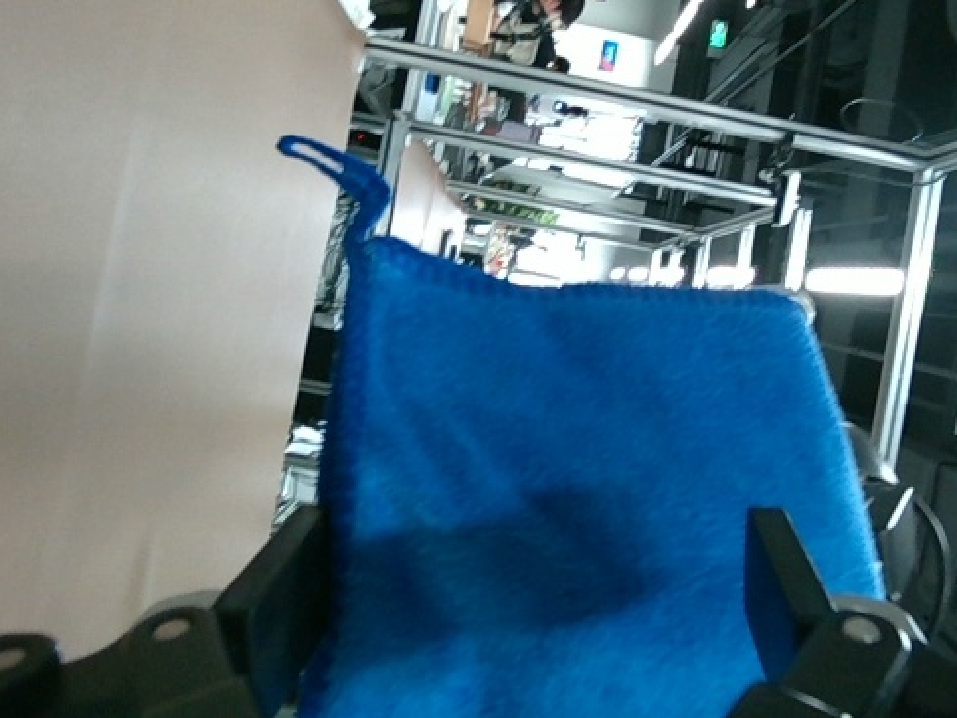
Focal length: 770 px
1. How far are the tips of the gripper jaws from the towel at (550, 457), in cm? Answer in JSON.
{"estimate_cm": 2.3}
